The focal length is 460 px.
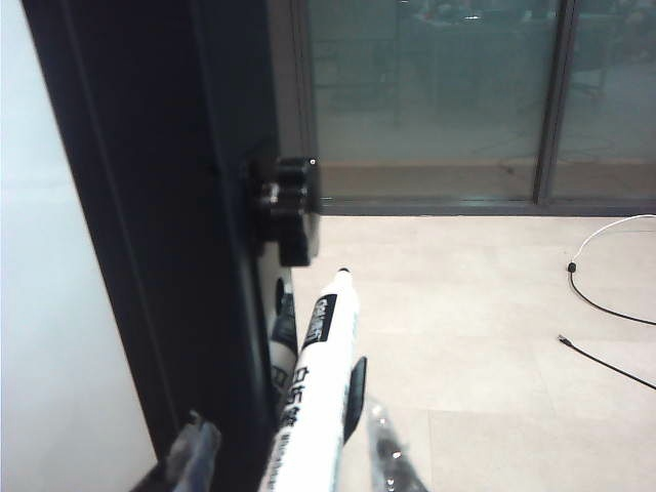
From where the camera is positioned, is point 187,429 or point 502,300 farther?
point 502,300

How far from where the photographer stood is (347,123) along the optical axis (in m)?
1.976

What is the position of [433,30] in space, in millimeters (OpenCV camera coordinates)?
(382, -826, 1806)

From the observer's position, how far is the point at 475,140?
199.0 cm

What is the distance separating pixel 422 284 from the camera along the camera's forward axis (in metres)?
1.696

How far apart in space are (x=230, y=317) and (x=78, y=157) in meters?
0.041

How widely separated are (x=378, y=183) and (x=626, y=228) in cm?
110.1

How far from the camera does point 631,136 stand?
77.06 inches

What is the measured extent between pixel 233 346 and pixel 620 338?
1.596 metres

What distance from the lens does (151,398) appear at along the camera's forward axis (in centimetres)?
11.3

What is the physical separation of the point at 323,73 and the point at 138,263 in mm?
1931

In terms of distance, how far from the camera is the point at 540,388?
1230 millimetres

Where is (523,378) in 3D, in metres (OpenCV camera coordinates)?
(0.512, 0.363, 1.266)

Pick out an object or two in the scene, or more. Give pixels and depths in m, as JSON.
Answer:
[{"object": "pen", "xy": [313, 401], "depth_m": 0.111}]

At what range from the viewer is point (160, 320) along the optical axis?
93mm

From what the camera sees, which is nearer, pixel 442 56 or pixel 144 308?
pixel 144 308

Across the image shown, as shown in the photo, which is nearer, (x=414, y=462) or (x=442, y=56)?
(x=414, y=462)

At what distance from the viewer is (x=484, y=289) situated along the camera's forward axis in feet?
5.438
